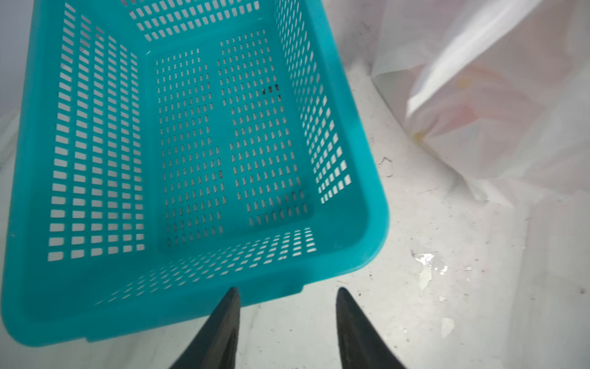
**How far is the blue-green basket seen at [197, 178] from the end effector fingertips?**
20.5 centimetres

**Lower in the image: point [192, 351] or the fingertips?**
point [192, 351]

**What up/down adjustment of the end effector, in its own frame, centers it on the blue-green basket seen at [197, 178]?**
2.4 centimetres down

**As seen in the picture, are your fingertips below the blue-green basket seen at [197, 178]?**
yes

